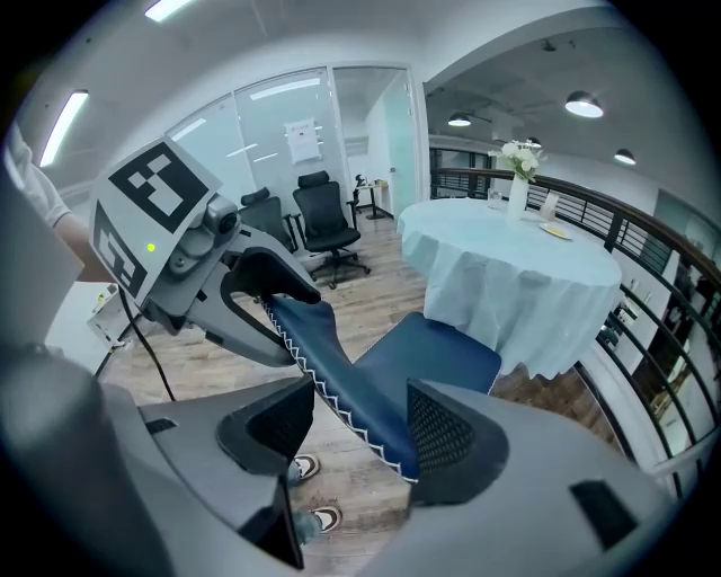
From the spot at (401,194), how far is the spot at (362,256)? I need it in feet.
4.4 feet.
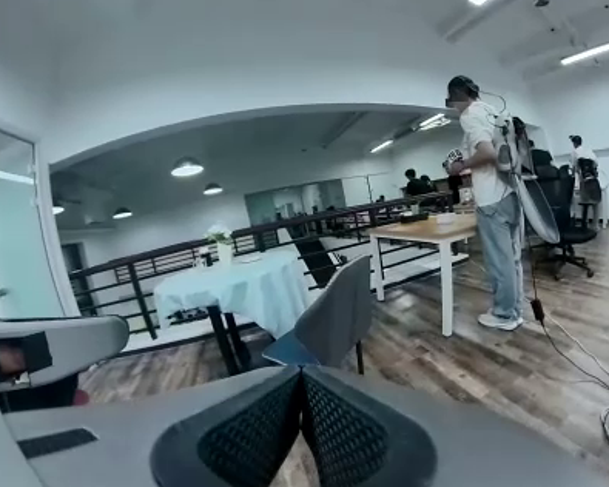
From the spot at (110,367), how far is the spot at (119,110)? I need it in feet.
8.4 feet.
